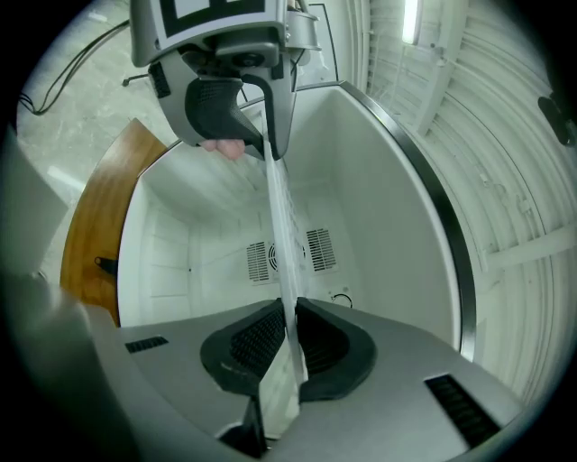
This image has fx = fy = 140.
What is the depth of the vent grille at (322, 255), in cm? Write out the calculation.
Physical size ≈ 8.7 cm
Edge pixels: (317, 229), (325, 270)
Size in the image = √((325 − 317)² + (270 − 229)²) = 42 px
Distance = focal length × physical size / size in the image = 140 × 8.7 / 42 = 29.0 cm
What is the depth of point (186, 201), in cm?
28.1
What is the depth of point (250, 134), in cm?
10.8
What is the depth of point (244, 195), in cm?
33.6
